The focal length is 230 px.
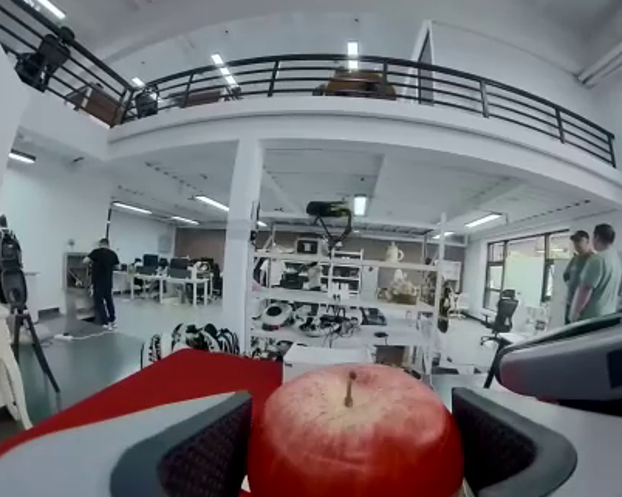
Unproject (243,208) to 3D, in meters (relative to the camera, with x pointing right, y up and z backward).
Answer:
(-0.697, 0.420, -2.442)

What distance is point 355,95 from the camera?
256.5cm

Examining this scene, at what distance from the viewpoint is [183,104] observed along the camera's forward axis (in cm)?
300.4

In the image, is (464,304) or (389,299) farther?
(464,304)

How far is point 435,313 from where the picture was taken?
6.885 ft

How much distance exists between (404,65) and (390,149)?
1340 millimetres

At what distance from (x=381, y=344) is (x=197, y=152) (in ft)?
10.361

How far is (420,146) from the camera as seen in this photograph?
2.171 metres

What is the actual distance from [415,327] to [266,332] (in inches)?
72.19

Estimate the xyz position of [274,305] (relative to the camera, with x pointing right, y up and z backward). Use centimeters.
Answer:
(-44.4, -67.5, -275.1)

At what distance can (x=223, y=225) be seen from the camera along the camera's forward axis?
6581 millimetres

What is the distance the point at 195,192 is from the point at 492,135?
5641mm

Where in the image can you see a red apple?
(355,462)

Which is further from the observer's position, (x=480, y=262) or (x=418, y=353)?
(x=480, y=262)

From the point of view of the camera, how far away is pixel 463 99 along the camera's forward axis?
2.384 m

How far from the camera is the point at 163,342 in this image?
1.752 m

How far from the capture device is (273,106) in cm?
238.7

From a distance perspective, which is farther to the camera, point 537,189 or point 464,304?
point 464,304
